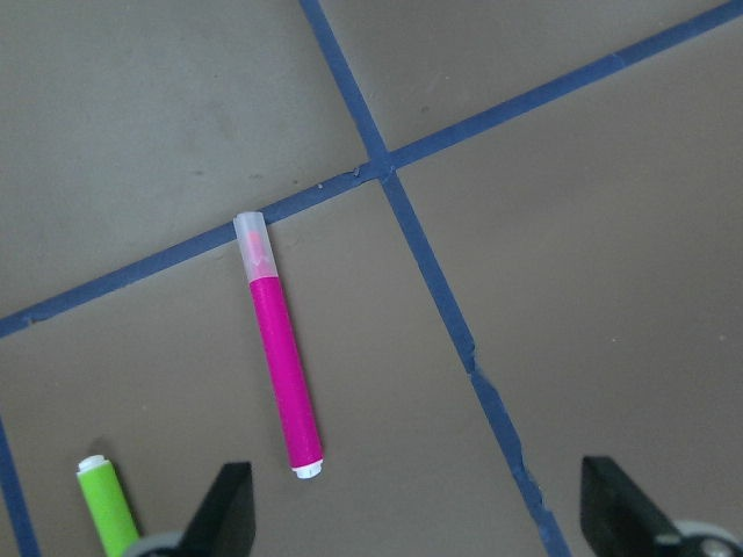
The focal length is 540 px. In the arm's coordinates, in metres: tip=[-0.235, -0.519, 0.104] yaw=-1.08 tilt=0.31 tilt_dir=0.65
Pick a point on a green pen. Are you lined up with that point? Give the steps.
Green pen: at (107, 506)
Going straight down, the gripper lands at: (411, 437)
Offset right in the image ≈ -0.147 m
Offset up in the image ≈ -0.029 m
Image right, in the arm's axes = (cos(yaw), sin(yaw)) = (cos(-1.08), sin(-1.08)) = (0.471, -0.882)
Image up, in the arm's axes = (-sin(yaw), cos(yaw)) = (0.882, 0.471)
Move = offset right * image right + offset up * image up = -0.147 * (0.471, -0.882) + (-0.029) * (0.882, 0.471) = (-0.095, 0.116) m
Target = tip + move = (-0.235, -0.519) + (-0.095, 0.116) = (-0.330, -0.403) m
Distance to move = sqrt((-0.095)^2 + 0.116^2) = 0.150 m
Lined up (within 0.02 m)? 0.150 >= 0.02, so no
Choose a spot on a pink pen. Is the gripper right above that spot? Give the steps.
Pink pen: at (280, 361)
Going straight down, the gripper lands at: (411, 437)
Offset right in the image ≈ -0.062 m
Offset up in the image ≈ 0.038 m
Image right, in the arm's axes = (cos(yaw), sin(yaw)) = (cos(-1.08), sin(-1.08)) = (0.471, -0.882)
Image up, in the arm's axes = (-sin(yaw), cos(yaw)) = (0.882, 0.471)
Move = offset right * image right + offset up * image up = -0.062 * (0.471, -0.882) + 0.038 * (0.882, 0.471) = (0.004, 0.073) m
Target = tip + move = (-0.235, -0.519) + (0.004, 0.073) = (-0.231, -0.446) m
Distance to move = sqrt(0.004^2 + 0.073^2) = 0.073 m
Lined up (within 0.02 m)? 0.073 >= 0.02, so no
